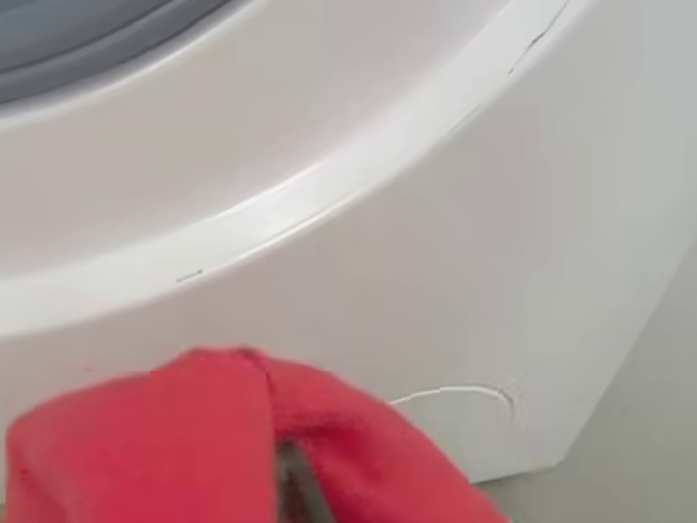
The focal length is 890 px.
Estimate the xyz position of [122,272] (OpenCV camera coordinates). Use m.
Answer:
(-0.082, 0.004, 0.315)

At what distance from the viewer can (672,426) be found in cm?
62.5

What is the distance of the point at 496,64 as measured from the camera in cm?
28.6

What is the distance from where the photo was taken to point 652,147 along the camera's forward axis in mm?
313

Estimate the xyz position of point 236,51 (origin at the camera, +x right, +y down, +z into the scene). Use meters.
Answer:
(-0.034, -0.063, 0.271)

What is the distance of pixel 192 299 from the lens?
12.55 inches

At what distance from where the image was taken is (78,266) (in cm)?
31.3

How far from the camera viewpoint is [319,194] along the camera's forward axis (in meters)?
0.309

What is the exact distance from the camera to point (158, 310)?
1.043 feet

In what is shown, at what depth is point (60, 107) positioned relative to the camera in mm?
272

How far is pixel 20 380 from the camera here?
1.064 feet

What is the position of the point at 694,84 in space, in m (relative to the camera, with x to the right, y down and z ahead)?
(0.110, -0.056, 0.298)
